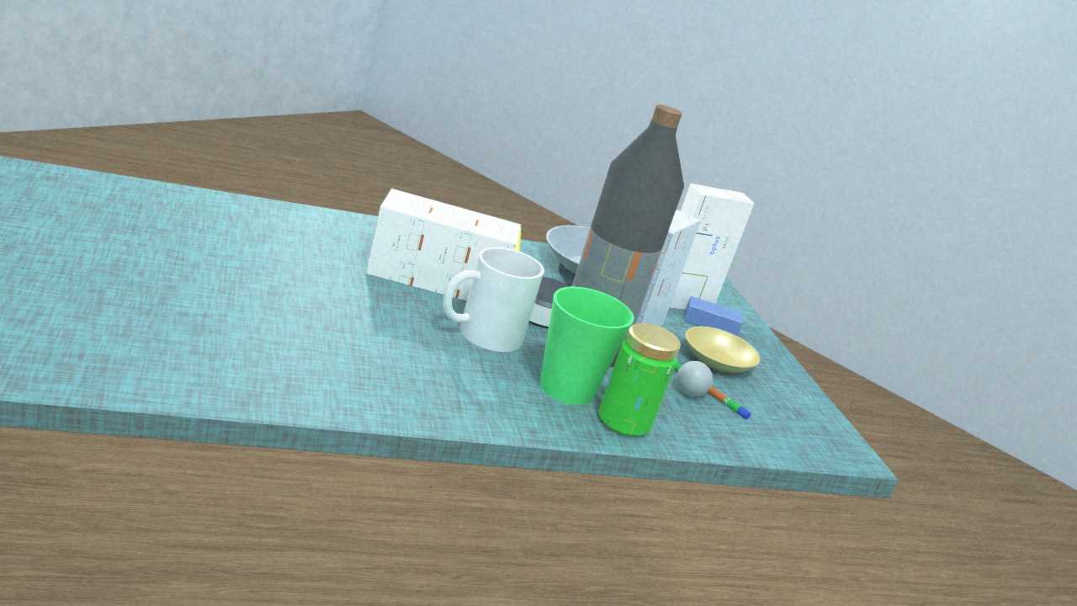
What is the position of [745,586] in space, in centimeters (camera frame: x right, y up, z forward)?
(46.9, -64.0, 221.5)

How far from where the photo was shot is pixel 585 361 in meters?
1.050

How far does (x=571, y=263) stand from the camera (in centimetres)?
136.1

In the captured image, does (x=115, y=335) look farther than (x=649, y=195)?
No

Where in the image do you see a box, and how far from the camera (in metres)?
(711, 241), 1.358 metres

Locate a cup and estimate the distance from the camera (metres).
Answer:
(581, 342), 1.038 metres

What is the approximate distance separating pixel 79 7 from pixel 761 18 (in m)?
2.330

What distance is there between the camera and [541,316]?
1.221 metres

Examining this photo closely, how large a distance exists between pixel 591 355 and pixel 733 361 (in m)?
0.310

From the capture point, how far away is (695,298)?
4.543 feet

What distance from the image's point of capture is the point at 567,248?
4.798ft

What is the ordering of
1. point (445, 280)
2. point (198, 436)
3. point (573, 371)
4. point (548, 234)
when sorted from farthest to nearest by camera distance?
point (548, 234)
point (445, 280)
point (573, 371)
point (198, 436)

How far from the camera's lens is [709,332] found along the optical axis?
4.296ft

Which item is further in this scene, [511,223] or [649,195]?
[511,223]

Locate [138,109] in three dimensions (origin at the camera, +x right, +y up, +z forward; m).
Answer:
(-1.504, 0.726, 3.684)

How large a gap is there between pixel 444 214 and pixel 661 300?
304 mm

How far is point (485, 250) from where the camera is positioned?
1147 mm

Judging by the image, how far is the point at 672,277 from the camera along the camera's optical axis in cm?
127.6

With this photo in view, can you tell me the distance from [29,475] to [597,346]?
4.626ft
